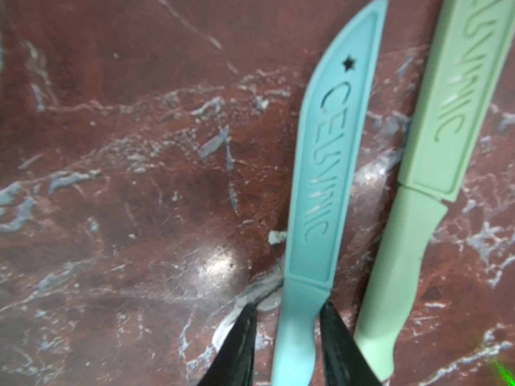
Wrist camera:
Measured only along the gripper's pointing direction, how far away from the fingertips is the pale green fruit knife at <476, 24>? Around 1.0cm.
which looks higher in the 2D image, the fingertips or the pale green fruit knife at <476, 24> The pale green fruit knife at <476, 24>.
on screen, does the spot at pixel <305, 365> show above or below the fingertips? Below.
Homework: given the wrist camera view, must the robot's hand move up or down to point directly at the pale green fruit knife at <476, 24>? Up.
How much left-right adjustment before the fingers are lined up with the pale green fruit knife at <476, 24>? Right: 5.2cm.
